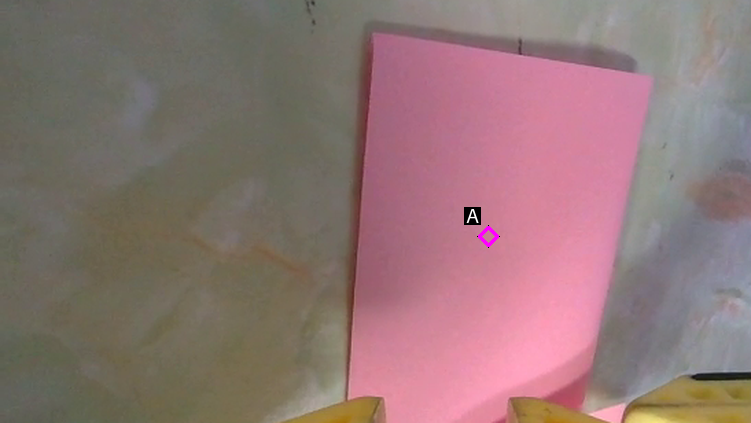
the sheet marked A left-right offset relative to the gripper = Right by 0.010 m.
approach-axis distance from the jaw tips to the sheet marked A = 0.041 m.
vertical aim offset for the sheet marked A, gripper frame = Up by 0.007 m.
